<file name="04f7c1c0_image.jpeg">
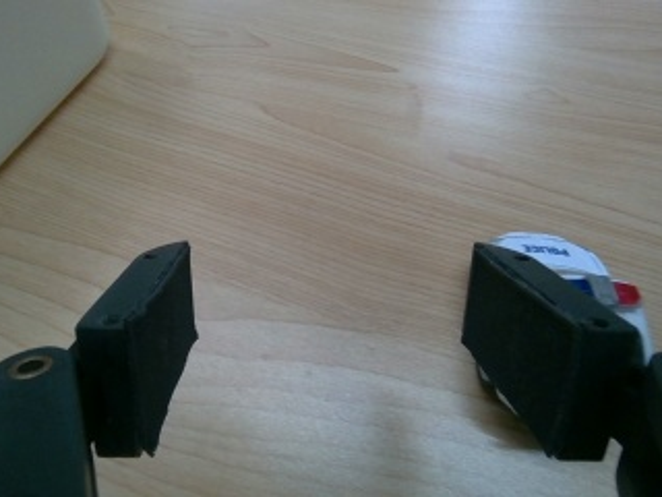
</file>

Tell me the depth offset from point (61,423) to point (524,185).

The gap is 14.5 cm.

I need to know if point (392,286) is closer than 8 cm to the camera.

No.

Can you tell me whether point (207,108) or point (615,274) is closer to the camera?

It looks like point (615,274) is nearer.

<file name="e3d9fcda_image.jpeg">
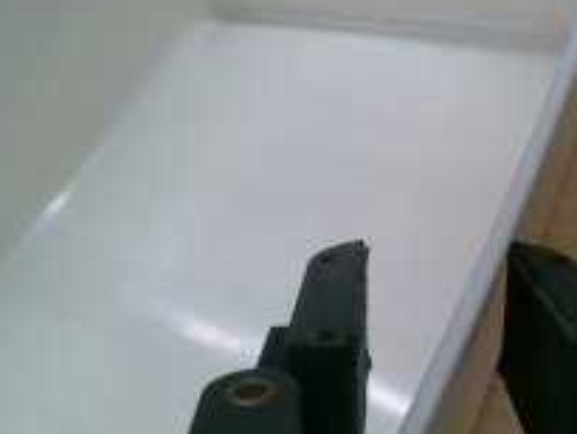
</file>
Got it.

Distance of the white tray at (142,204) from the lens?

23.7 cm or so.

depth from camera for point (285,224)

21.2 cm or so.

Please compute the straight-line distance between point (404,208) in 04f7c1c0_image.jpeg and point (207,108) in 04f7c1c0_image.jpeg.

Roughly 10.6 cm.

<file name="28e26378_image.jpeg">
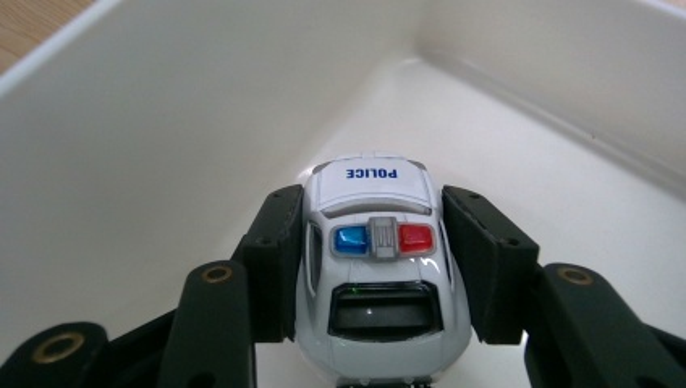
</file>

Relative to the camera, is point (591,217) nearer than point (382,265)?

No.

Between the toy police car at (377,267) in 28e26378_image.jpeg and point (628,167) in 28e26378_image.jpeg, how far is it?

About 13.1 cm, straight-line.

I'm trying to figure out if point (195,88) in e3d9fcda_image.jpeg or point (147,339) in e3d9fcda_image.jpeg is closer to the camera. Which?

It looks like point (147,339) in e3d9fcda_image.jpeg is nearer.

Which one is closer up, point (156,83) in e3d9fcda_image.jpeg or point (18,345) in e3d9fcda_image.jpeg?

Pretty sure it's point (18,345) in e3d9fcda_image.jpeg.

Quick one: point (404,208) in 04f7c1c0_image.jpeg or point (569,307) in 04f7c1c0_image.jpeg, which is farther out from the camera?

point (404,208) in 04f7c1c0_image.jpeg

